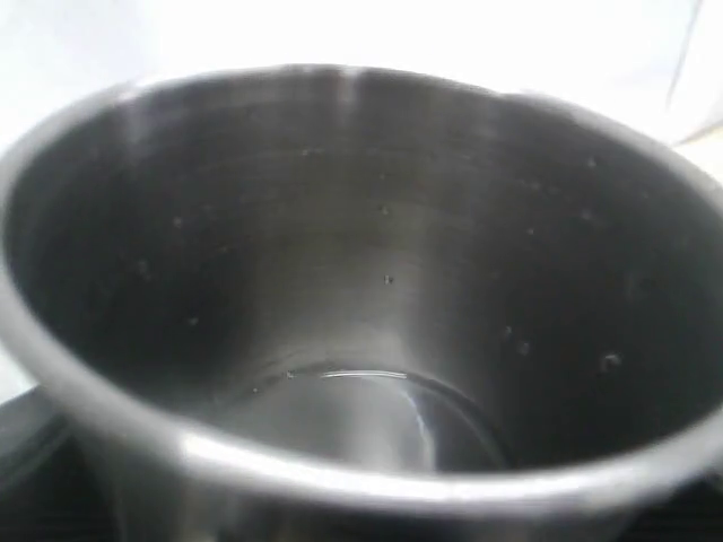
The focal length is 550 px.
Prompt: Range to the spot at [120, 41]?
Response: 30.2 cm

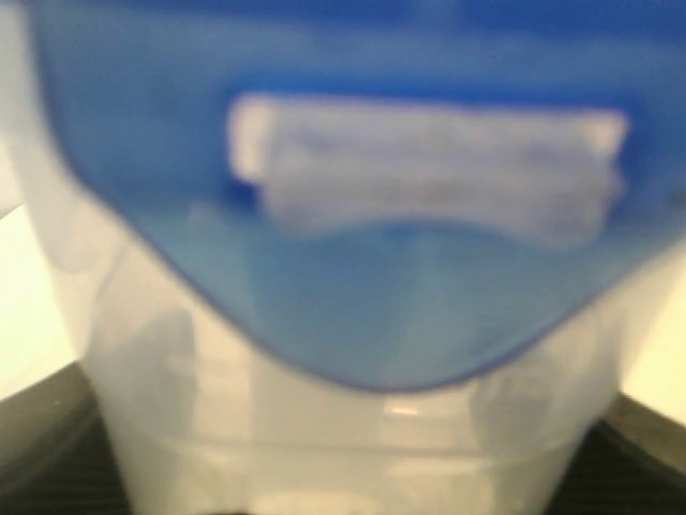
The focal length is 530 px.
Prompt: Range to the spot at [16, 332]?
Response: 34.0 cm

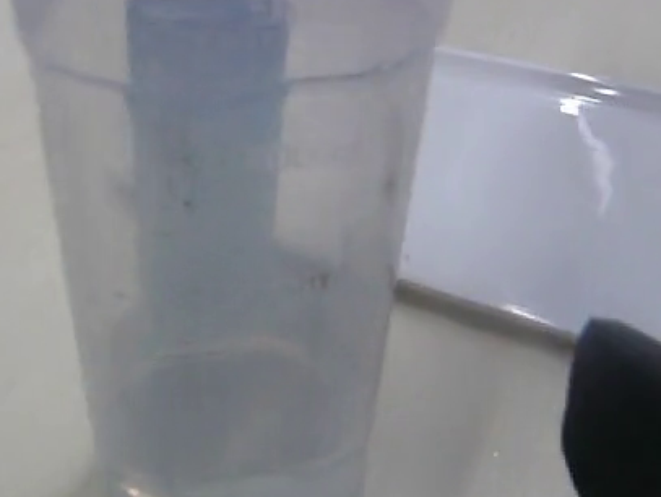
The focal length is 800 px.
Prompt: Range to the spot at [463, 75]?
Response: 40.9 cm

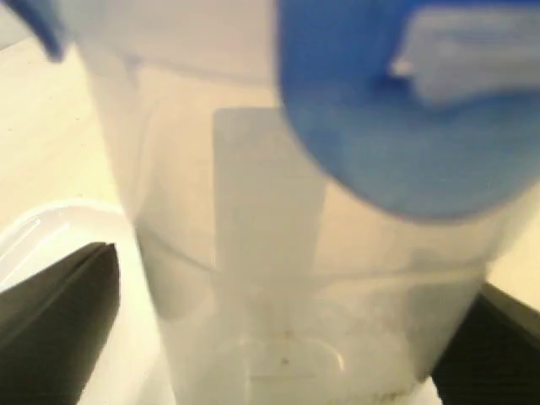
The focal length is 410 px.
Prompt: Range to the spot at [46, 133]?
Response: 31.8 cm

